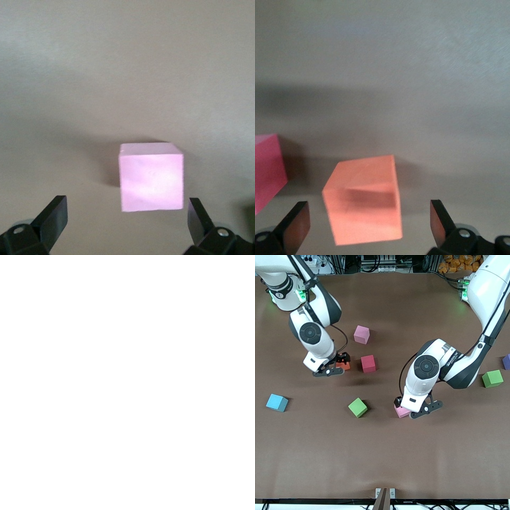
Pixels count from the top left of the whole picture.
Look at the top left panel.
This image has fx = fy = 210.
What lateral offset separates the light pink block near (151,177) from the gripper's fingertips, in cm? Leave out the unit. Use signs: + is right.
2.0
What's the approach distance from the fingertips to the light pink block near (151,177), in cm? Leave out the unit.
4.0
